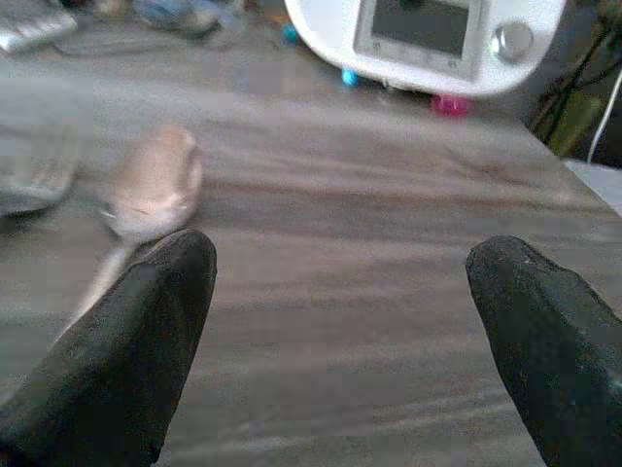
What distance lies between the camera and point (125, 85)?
0.27m

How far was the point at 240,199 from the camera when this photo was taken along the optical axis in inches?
7.52

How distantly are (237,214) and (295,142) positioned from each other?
9.0 centimetres

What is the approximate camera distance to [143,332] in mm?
65

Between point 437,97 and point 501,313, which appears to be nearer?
point 501,313

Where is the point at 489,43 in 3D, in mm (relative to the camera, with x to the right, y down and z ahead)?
(166, -169, 361)

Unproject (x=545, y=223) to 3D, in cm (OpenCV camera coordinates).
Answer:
(15.1, -0.2, 24.8)

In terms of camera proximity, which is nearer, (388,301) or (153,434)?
(153,434)

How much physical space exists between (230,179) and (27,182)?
87 millimetres

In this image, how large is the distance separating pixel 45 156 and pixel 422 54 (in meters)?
0.31

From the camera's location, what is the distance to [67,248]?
0.15 metres

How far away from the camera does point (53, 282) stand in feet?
0.44

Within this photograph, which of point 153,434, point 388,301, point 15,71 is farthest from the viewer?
point 15,71

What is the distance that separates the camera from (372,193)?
22.9 centimetres

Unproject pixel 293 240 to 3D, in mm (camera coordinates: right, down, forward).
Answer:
(-7, 6, 179)

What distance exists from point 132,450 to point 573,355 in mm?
72

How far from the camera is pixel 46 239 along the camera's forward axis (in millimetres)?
147

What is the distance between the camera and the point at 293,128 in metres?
0.27

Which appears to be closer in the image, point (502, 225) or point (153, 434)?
point (153, 434)

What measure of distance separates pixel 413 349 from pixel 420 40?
12.19 inches

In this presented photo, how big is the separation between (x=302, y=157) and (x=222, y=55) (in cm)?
18.6

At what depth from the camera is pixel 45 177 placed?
172 millimetres

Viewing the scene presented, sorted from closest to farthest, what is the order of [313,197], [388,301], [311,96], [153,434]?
[153,434], [388,301], [313,197], [311,96]
